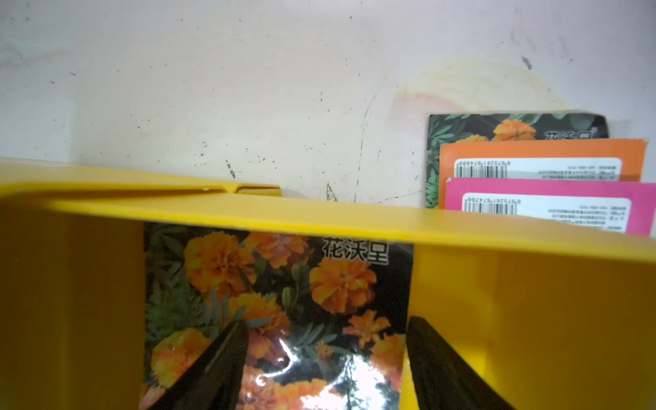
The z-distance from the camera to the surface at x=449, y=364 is 0.07 meters.
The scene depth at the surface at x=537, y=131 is 0.15 meters.
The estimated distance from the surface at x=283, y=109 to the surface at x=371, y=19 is 0.09 meters.
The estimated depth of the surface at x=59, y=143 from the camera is 0.20 meters.
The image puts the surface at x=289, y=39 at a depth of 0.17 meters.
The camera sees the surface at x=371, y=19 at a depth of 0.17 meters.
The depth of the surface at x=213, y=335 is 0.10 meters.
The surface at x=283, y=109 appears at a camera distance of 0.18 meters.
